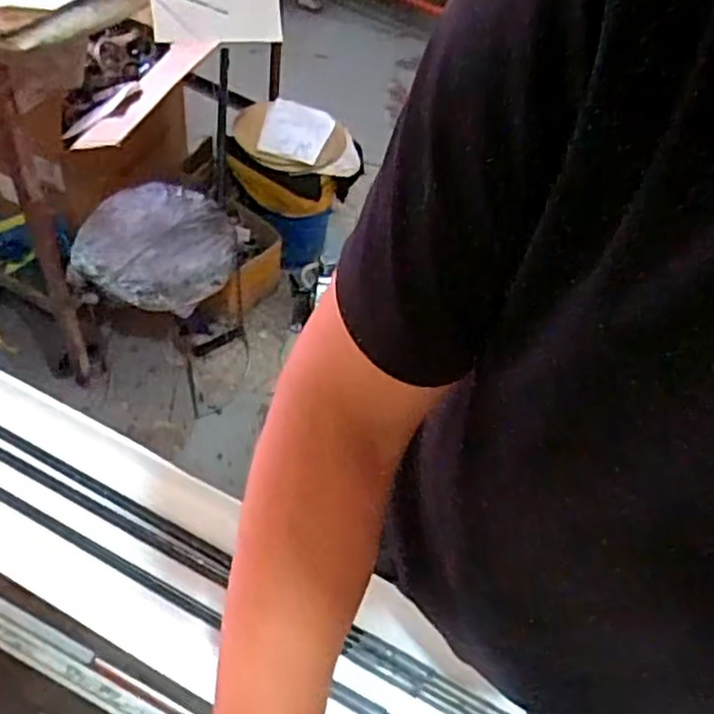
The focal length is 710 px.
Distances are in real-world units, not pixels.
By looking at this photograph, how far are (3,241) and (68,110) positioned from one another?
1.141 feet

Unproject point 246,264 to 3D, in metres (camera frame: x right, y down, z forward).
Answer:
(-0.269, -0.227, 1.744)

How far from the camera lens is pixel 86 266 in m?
1.295

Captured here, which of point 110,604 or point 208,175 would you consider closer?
point 110,604

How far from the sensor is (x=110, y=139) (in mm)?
1495

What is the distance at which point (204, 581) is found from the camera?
0.681m

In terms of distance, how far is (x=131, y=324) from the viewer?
5.530 ft

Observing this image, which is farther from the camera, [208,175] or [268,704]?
[208,175]

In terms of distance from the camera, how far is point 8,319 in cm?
159.9

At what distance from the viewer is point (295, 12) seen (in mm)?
2589

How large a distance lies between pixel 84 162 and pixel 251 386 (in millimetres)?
635

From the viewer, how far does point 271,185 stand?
1652mm

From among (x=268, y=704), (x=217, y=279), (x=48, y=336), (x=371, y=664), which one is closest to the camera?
(x=268, y=704)

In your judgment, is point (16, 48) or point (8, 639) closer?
point (8, 639)

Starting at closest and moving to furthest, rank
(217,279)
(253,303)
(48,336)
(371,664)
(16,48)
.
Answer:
(371,664) < (16,48) < (217,279) < (48,336) < (253,303)

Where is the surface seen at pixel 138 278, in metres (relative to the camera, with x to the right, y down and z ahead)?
(-0.390, -0.140, 1.270)

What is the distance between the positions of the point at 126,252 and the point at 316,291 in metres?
0.573

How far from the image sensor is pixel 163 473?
69.4 centimetres

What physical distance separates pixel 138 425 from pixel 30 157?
63.5cm

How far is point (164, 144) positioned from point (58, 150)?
0.969ft

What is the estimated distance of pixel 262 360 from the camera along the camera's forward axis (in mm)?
1778

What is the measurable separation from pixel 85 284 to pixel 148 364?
1.323 feet

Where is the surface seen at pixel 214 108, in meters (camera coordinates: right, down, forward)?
(-0.378, -0.659, 1.889)
